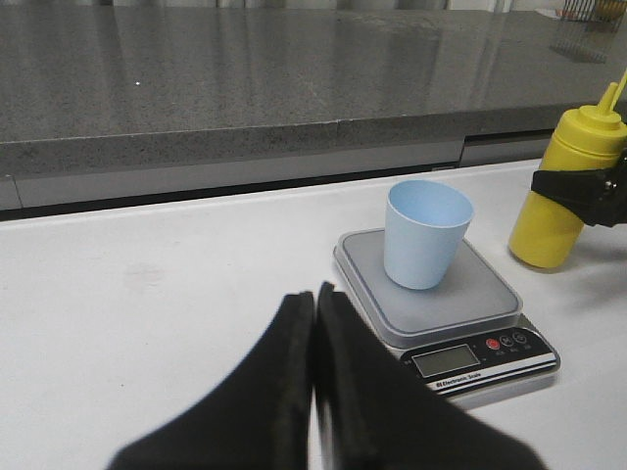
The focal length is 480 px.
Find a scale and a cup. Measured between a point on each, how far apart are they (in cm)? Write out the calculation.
Scale: at (462, 333), depth ≈ 42.5 cm
Cup: at (427, 212), depth ≈ 45.3 cm
Difference across the image ≈ 10.9 cm
Depth difference = 45.3 − 42.5 = 2.8 cm
Distance = √(difference across the image² + depth difference²) = √(10.9² + 2.8²) = 11.3 cm
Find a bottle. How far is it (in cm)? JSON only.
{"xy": [589, 139], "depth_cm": 43.7}
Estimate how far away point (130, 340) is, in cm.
41.9
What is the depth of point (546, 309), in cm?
49.2
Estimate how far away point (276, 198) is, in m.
0.624
